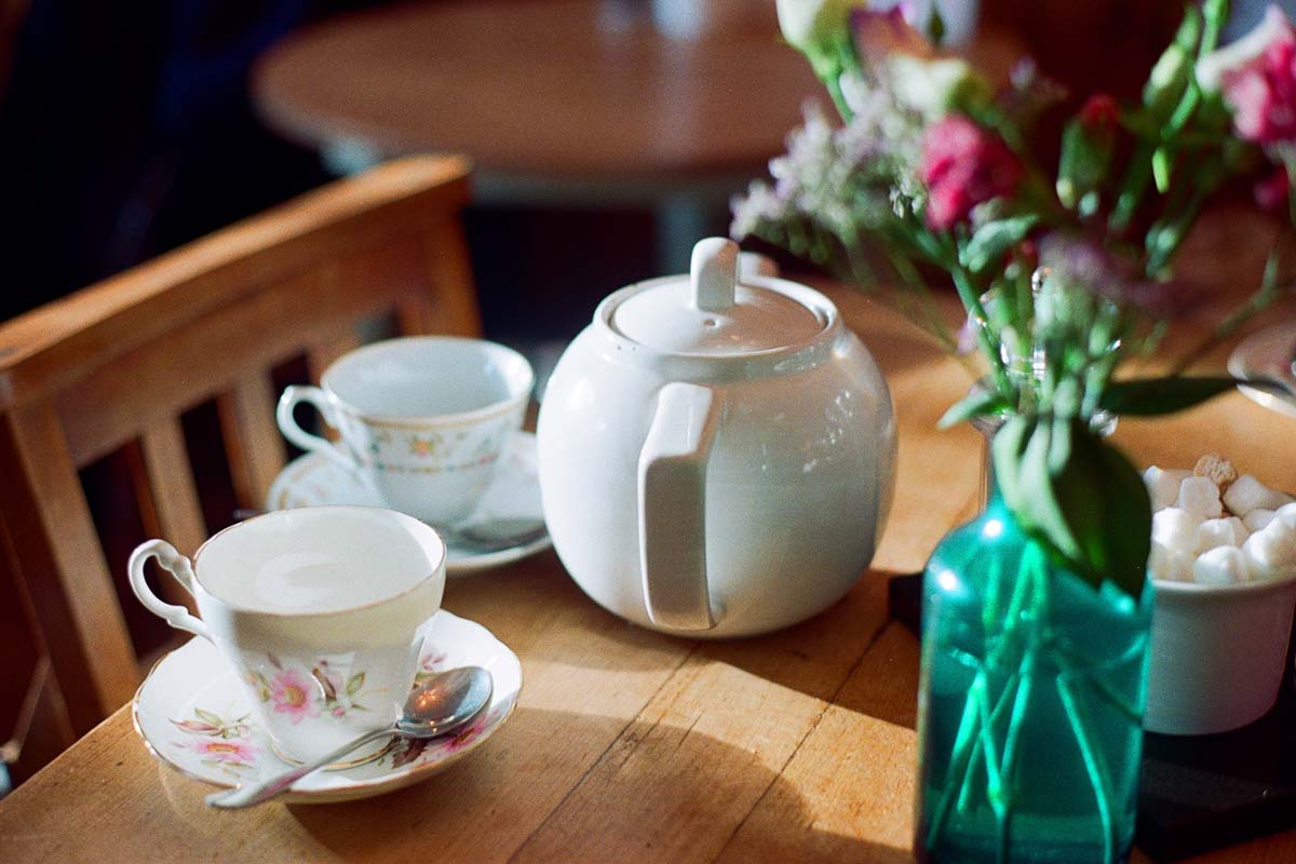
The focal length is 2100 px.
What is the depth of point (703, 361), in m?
0.82
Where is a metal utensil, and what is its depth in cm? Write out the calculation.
Pixel: (415, 723)
Edges: (213, 806), (493, 682)
Span in the image = √((493 − 213)² + (806 − 682)²) = 306 px
Real span ≈ 11.8 cm
Distance = focal length × real span / span in the image = 2100 × 11.8 / 306 = 81.0 cm
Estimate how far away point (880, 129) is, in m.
0.68
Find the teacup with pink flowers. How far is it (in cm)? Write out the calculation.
Pixel: (311, 616)
Edges: (130, 574), (420, 642)
Span in the image = √((420 − 130)² + (642 − 574)²) = 298 px
Real span ≈ 11.1 cm
Distance = focal length × real span / span in the image = 2100 × 11.1 / 298 = 78.2 cm
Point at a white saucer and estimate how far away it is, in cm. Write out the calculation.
Pixel: (240, 751)
Edges: (138, 731), (516, 703)
Span in the image = √((516 − 138)² + (731 − 703)²) = 379 px
Real span ≈ 14.5 cm
Distance = focal length × real span / span in the image = 2100 × 14.5 / 379 = 80.3 cm
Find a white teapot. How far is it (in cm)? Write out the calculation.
Pixel: (717, 450)
Edges: (713, 634), (717, 238)
Span in the image = √((717 − 713)² + (634 − 238)²) = 396 px
Real span ≈ 15.8 cm
Distance = focal length × real span / span in the image = 2100 × 15.8 / 396 = 83.8 cm
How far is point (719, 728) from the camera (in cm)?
82.5
